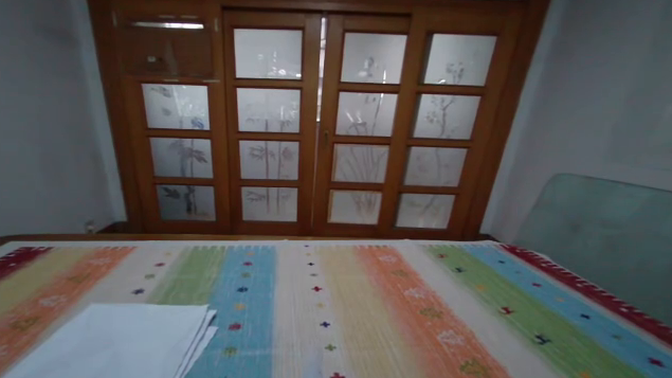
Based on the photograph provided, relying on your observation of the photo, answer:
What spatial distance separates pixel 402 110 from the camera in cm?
216.0

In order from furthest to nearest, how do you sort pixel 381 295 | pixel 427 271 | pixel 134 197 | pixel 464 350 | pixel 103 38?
pixel 134 197 > pixel 103 38 > pixel 427 271 > pixel 381 295 > pixel 464 350

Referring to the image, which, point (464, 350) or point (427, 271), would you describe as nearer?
point (464, 350)

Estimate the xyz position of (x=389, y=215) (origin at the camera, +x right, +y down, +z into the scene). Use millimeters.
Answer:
(403, 268, 2525)

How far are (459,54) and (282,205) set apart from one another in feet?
5.66

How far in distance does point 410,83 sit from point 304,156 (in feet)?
2.98

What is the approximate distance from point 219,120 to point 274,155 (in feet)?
1.56

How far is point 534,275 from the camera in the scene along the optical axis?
2.639ft

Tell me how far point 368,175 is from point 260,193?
811 millimetres

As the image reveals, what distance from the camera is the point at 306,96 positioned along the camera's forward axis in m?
2.16

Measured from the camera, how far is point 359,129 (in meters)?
2.28

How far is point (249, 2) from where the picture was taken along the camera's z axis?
1.84 meters

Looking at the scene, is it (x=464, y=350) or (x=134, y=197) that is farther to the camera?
(x=134, y=197)

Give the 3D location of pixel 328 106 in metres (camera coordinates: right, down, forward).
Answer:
(-0.049, -0.705, 2.164)

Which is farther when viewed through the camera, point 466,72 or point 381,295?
point 466,72

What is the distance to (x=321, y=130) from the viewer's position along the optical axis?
2260 millimetres

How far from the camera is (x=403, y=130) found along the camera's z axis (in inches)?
89.96

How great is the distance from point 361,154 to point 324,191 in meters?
0.45

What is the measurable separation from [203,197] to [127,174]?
1.859 feet

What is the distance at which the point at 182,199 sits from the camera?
2347mm

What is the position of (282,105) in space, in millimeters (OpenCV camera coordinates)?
(-344, -713, 2131)

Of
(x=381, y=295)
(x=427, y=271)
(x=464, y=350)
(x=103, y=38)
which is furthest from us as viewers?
(x=103, y=38)

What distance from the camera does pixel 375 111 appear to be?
7.255 ft
